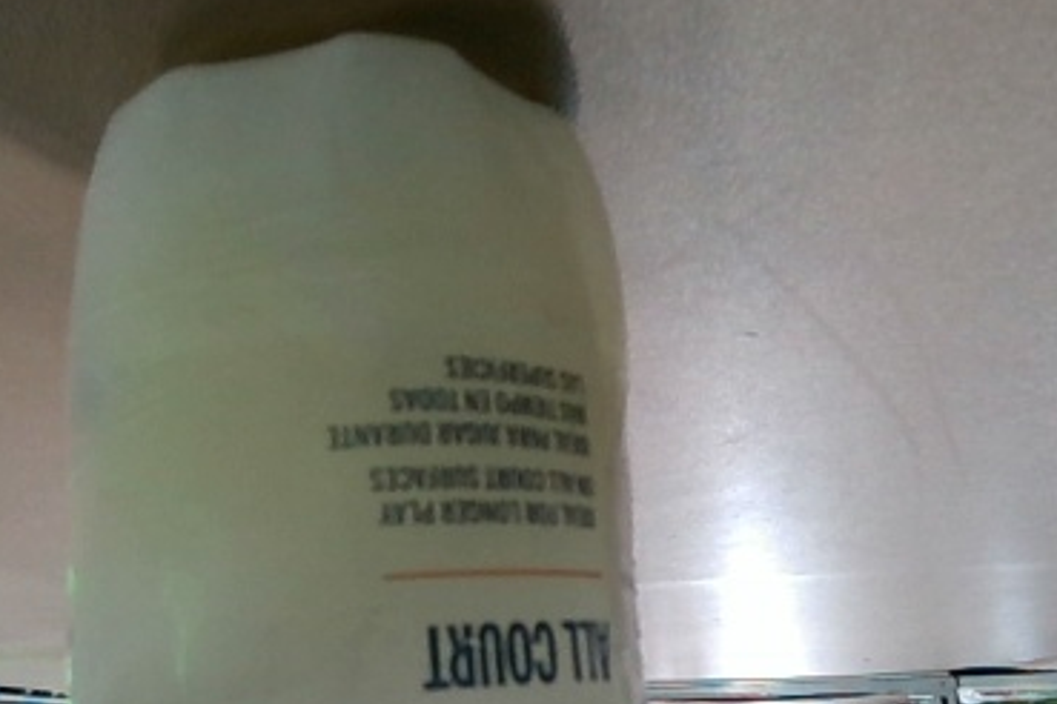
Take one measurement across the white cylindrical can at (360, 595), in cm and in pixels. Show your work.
True size ≈ 6.5 cm
Edge pixels: (73, 595), (634, 595)
Apparent size = 634 − 73 = 561 px
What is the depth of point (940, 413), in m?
0.29
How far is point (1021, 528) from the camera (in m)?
0.45
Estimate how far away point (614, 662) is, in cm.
12.6
